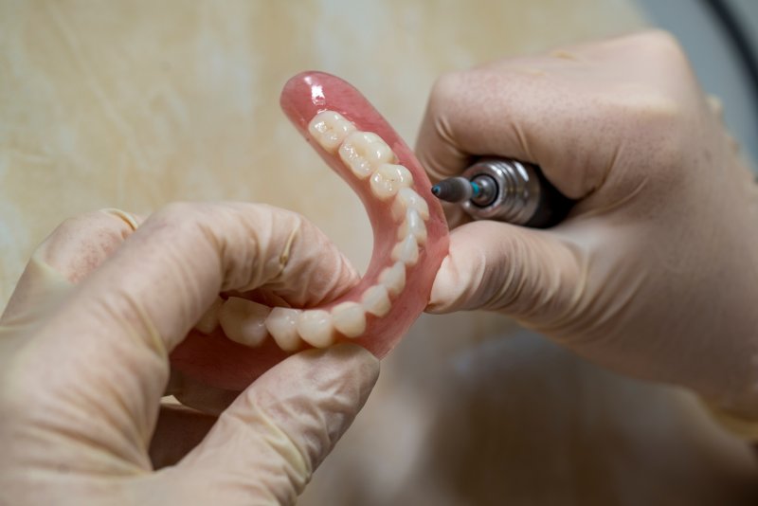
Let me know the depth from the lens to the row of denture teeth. 25.7 cm
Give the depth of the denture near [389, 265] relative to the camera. 26.4 cm
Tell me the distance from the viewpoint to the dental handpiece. 31.6 cm
